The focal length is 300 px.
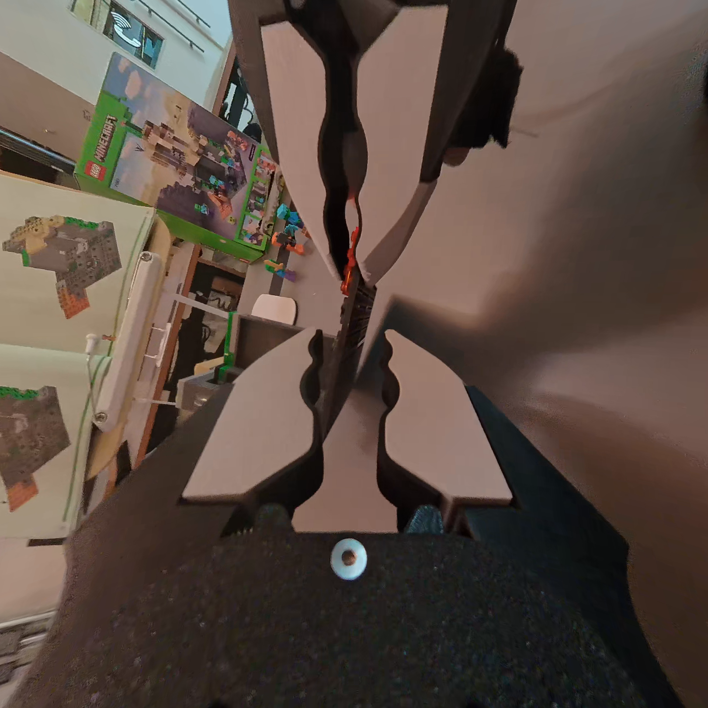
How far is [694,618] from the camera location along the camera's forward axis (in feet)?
0.356

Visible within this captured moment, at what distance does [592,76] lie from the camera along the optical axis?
0.178 meters

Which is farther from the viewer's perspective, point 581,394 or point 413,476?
point 581,394

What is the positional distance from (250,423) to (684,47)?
266mm

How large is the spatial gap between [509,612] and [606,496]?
130mm

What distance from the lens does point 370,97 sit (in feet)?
0.314

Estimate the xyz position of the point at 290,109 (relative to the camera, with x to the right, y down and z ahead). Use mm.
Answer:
(-24, -91, 111)

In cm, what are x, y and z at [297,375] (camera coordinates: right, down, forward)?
(-1.8, 0.7, 9.6)

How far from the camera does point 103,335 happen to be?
1.109ft

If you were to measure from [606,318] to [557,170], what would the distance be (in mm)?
100

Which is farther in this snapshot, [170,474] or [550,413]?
[550,413]

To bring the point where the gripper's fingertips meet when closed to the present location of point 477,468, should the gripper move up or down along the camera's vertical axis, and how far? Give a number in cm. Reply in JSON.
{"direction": "down", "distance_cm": 3.6}

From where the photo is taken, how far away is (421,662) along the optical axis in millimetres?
39

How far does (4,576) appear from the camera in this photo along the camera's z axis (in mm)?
3236

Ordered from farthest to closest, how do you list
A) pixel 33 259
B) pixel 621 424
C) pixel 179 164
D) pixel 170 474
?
pixel 179 164, pixel 33 259, pixel 621 424, pixel 170 474

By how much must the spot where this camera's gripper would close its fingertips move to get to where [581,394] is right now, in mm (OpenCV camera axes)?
(115, 29, 4)

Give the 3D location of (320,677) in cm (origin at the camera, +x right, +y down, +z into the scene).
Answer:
(-0.4, 4.1, 3.8)

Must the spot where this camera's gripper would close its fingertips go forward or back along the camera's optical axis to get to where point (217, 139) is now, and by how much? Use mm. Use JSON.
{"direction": "forward", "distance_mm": 350}

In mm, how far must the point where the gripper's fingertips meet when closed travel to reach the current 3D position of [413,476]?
87

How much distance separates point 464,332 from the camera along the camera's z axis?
20.6 cm

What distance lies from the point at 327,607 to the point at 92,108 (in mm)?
5430

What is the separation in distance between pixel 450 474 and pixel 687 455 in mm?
123

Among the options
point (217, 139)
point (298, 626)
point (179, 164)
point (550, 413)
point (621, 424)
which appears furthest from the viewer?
point (217, 139)

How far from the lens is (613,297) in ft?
0.483

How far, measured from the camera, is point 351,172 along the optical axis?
146mm

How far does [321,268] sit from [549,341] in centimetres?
28.1
